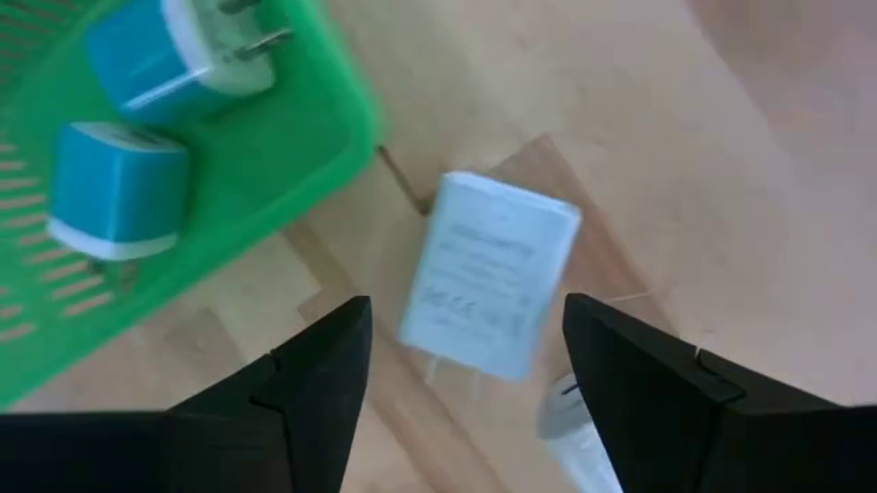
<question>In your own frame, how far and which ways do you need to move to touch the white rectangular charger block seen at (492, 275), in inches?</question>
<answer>0.1 to the right, 0.4 up, 0.2 forward</answer>
